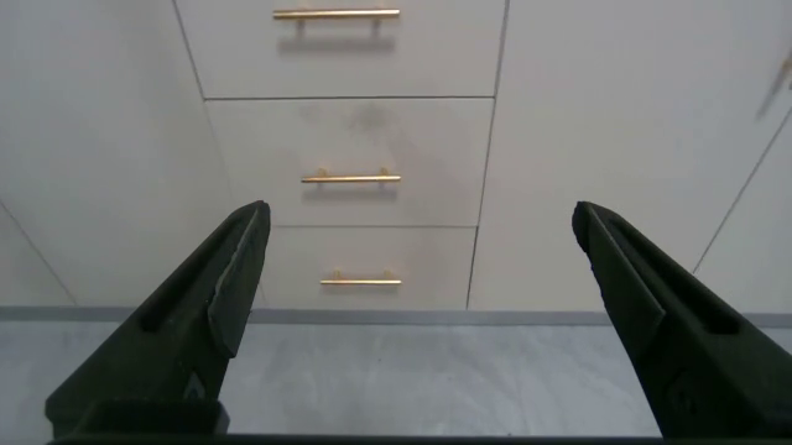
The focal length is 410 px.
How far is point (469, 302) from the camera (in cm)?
78.2
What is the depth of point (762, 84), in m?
0.516
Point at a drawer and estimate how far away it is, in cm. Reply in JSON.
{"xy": [425, 53], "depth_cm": 50.2}
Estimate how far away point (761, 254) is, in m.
0.694
